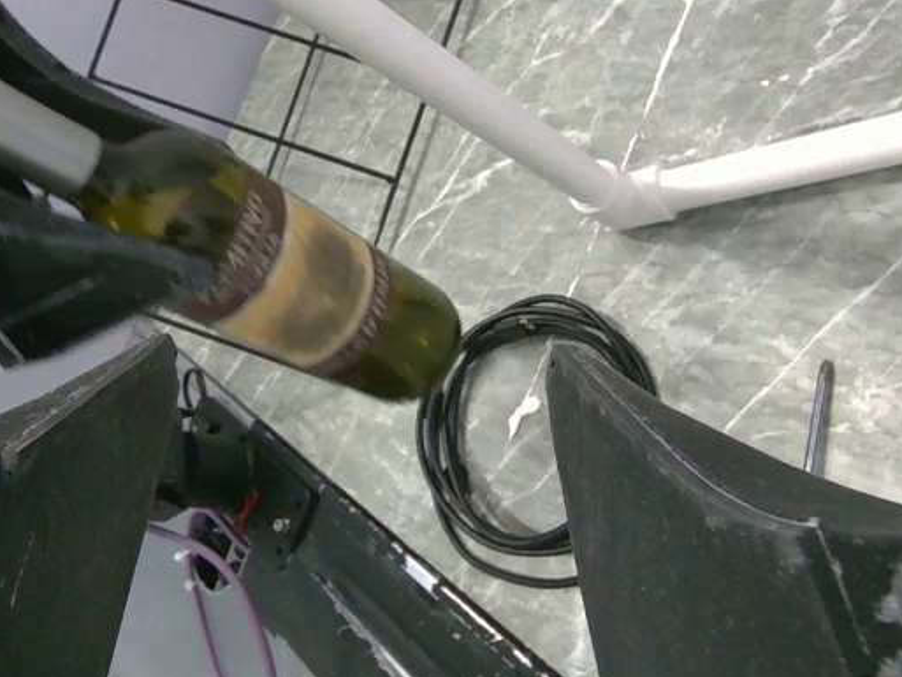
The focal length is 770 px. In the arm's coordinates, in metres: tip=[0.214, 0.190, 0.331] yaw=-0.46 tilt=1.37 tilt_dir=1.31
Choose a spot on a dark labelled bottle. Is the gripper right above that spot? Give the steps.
Dark labelled bottle: at (315, 298)
Where the gripper would land: (852, 497)
Offset right in the picture ~ -0.138 m
Offset up in the picture ~ 0.079 m
Picture right, in the arm's axes = (cos(yaw), sin(yaw)) = (cos(-0.46), sin(-0.46)) = (0.896, -0.444)
Picture up, in the arm's axes = (-sin(yaw), cos(yaw)) = (0.444, 0.896)
Move = offset right * picture right + offset up * picture up = -0.138 * (0.896, -0.444) + 0.079 * (0.444, 0.896) = (-0.089, 0.132) m
Target = tip + move = (0.214, 0.190) + (-0.089, 0.132) = (0.125, 0.322) m
Length of the move = sqrt((-0.089)**2 + 0.132**2) = 0.159 m
Lined up (within 0.02 m)? 0.159 >= 0.02, so no
